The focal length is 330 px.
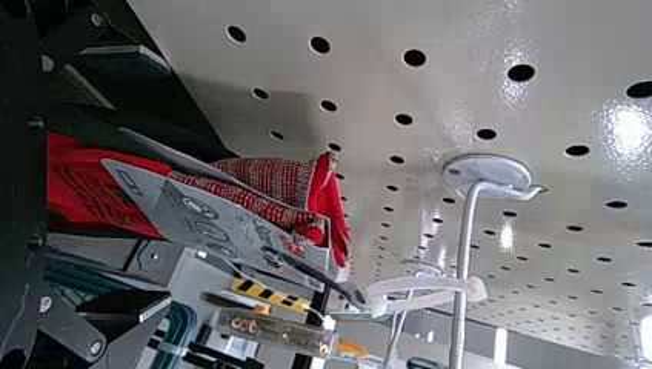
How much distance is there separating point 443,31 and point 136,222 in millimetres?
156

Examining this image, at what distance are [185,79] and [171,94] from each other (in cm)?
2.5

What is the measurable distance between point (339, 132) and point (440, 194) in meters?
0.06

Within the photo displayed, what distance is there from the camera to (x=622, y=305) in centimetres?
23.6

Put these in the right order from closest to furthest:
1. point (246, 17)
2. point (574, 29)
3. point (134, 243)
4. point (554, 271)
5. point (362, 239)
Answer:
1. point (574, 29)
2. point (246, 17)
3. point (554, 271)
4. point (362, 239)
5. point (134, 243)

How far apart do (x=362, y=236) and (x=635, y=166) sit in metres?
0.18

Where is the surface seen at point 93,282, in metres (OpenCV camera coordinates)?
(-0.143, 0.061, 0.202)

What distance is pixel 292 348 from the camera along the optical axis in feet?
0.88

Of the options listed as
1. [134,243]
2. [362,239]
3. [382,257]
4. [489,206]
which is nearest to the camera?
[489,206]

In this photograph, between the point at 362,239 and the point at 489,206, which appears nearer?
the point at 489,206

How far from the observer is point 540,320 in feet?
1.16

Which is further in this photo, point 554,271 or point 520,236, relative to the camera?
point 554,271

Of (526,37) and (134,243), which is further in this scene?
(134,243)

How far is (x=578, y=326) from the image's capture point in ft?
1.07

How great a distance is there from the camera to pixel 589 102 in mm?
93

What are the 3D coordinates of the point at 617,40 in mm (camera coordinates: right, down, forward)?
(68, -33, 77)

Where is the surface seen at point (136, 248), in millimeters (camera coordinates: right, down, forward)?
(-301, 103, 523)

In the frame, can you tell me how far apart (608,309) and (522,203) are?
0.19 meters

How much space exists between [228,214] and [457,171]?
9.4cm

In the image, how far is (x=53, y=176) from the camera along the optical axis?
0.15 metres

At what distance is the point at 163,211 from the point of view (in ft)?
0.46

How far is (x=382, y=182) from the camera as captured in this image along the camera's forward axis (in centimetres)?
17.5

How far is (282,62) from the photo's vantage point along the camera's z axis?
0.12 metres
